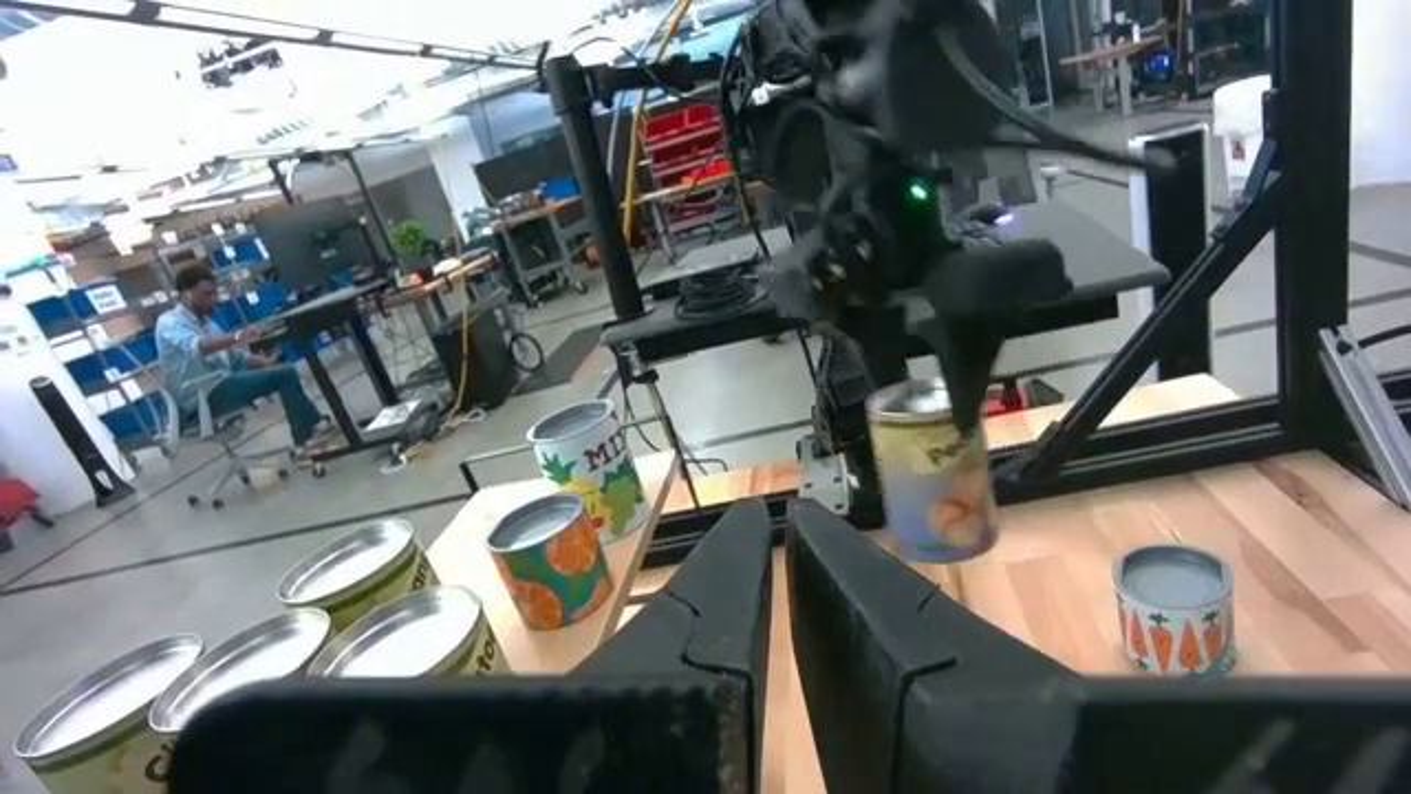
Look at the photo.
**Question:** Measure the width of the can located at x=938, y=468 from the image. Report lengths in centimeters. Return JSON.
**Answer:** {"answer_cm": 6.5}

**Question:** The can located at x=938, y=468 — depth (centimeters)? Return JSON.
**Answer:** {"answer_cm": 42.3}

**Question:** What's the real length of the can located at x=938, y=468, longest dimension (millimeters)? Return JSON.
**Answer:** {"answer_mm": 115}

